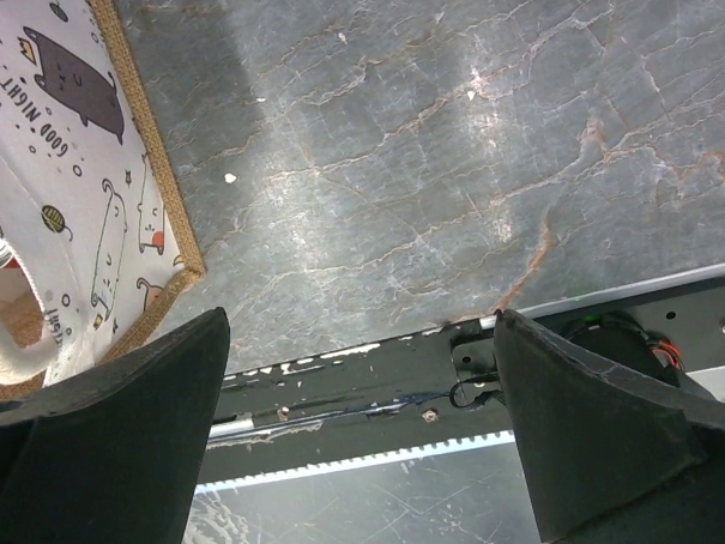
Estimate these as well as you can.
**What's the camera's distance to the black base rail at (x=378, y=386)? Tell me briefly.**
In camera coordinates, the black base rail at (x=378, y=386) has a depth of 376 mm.

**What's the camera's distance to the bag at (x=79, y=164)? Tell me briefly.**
In camera coordinates, the bag at (x=79, y=164) has a depth of 221 mm.

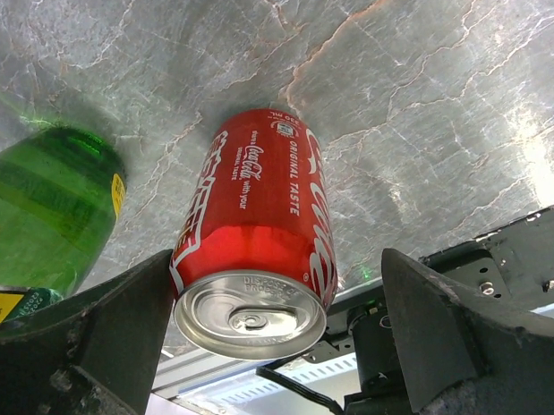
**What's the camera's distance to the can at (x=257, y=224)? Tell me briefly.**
In camera coordinates, the can at (x=257, y=224) has a depth of 118 mm.

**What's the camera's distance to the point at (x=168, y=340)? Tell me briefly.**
In camera coordinates, the point at (x=168, y=340) has a depth of 359 mm.

